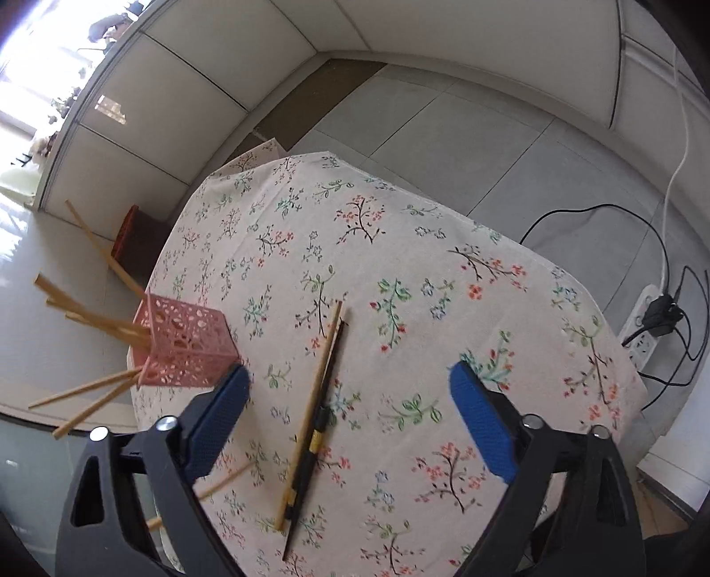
| the wooden chopstick @ (314, 399) camera range (mm) | 206 |
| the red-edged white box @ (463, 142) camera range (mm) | not visible |
| the spot at pixel (507, 219) camera depth (mm) | 408 |
| the spot at pixel (534, 397) z distance from camera (mm) | 132 |
